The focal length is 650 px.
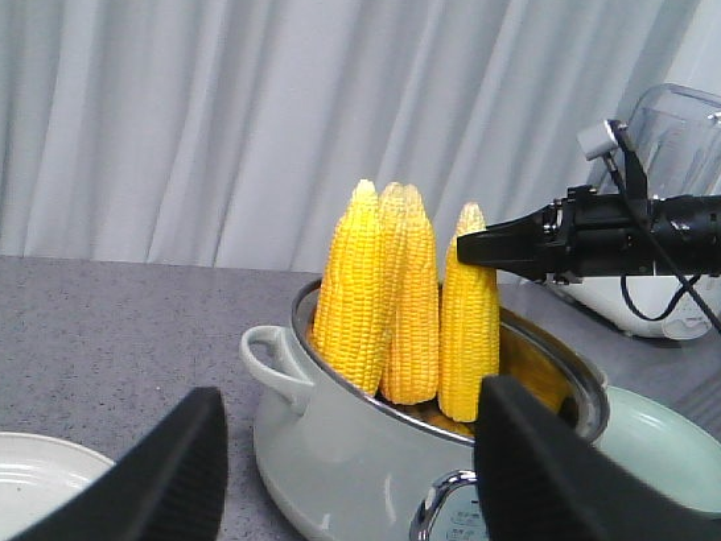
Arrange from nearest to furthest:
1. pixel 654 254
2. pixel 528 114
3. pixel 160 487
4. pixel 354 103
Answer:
pixel 160 487, pixel 654 254, pixel 354 103, pixel 528 114

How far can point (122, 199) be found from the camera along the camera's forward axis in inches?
29.37

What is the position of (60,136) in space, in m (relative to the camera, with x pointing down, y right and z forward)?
(-0.138, -0.309, 0.664)

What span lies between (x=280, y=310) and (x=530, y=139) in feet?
1.533

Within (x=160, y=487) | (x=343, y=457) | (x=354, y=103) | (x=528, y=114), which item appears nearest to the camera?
(x=160, y=487)

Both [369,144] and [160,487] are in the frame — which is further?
[369,144]

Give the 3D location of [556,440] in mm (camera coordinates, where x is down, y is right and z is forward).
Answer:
(24, 28, 93)

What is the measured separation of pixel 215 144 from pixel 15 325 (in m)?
0.301

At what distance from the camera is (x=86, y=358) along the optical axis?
0.567m

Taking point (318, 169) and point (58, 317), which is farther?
point (318, 169)

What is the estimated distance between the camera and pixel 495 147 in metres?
0.942

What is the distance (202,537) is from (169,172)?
2.263 feet

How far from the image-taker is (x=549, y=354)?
0.545m

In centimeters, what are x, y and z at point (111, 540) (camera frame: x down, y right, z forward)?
(2.9, -2.7, 6.9)

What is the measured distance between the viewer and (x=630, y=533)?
0.232 feet

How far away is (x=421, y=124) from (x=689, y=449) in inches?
19.65

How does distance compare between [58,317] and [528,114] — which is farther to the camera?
[528,114]

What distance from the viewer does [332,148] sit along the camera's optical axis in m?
0.833

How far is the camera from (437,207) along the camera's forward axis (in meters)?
0.942

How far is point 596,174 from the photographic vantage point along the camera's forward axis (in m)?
1.038

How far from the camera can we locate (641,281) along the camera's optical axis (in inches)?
37.66

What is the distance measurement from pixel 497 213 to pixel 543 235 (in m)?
0.526

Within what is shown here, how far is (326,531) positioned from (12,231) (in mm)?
504
